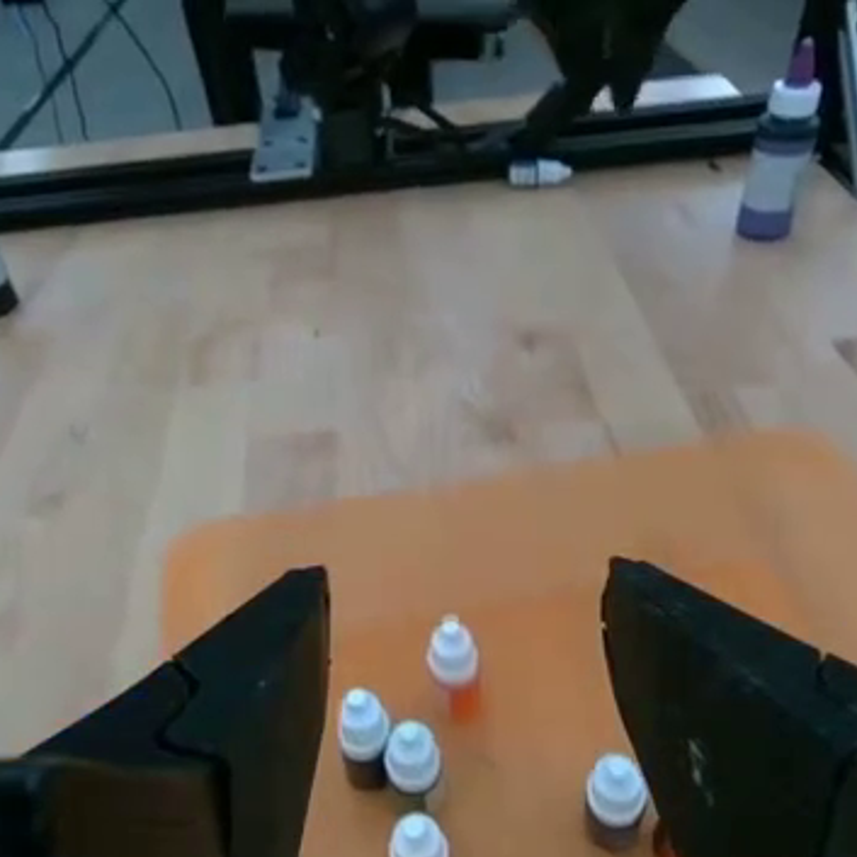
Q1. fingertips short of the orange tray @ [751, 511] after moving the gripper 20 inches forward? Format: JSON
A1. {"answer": false}

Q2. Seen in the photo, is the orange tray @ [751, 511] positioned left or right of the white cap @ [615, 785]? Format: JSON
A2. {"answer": "right"}

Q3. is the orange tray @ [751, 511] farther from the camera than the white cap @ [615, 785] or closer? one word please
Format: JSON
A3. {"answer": "farther"}

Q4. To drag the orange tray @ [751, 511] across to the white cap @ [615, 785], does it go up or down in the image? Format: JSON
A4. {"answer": "down"}

